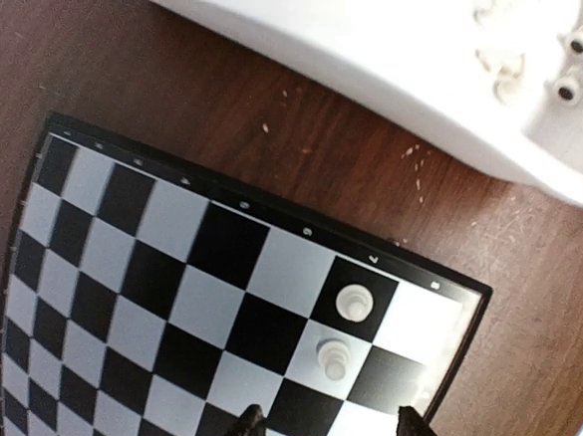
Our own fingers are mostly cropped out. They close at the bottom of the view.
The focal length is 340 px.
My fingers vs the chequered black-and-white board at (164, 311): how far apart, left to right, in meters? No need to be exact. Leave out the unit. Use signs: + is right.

-0.08

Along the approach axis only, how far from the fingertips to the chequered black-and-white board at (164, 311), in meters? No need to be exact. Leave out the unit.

0.06

